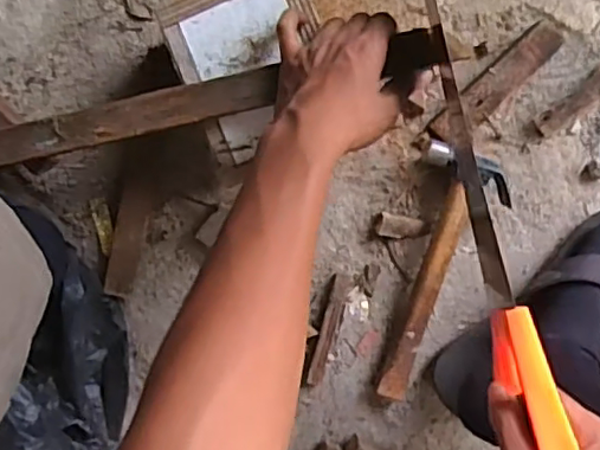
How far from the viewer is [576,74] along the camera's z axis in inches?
25.86

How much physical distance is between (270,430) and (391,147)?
1.310ft

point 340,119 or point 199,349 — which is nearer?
point 199,349

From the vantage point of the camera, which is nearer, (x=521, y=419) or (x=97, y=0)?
(x=521, y=419)

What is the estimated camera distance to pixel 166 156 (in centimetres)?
65.0

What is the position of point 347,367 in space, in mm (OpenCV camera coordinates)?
(46, 139, 676)

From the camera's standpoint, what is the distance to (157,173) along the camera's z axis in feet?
2.13

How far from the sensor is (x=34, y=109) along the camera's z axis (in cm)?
63.7

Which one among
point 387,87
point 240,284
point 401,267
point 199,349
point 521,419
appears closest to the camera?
point 199,349

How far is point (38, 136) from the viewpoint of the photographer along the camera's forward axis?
21.17 inches

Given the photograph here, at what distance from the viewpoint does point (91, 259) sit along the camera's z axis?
2.154ft

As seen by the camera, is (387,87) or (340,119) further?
(387,87)

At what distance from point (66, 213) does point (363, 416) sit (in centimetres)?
34.7

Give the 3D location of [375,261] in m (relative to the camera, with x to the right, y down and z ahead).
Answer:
(0.074, 0.035, 0.669)

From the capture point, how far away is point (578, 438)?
421 millimetres

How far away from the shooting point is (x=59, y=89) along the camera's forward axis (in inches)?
25.18

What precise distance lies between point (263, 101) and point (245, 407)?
0.958 ft

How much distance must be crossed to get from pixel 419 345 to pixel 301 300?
1.115 ft

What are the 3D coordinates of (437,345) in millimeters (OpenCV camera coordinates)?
(134, 117, 674)

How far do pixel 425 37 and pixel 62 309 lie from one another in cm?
38.6

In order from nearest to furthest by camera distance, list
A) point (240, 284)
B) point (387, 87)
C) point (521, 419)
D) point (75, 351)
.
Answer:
point (240, 284) → point (521, 419) → point (387, 87) → point (75, 351)

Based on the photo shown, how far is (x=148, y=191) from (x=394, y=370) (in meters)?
0.29

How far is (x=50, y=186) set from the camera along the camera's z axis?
647 millimetres
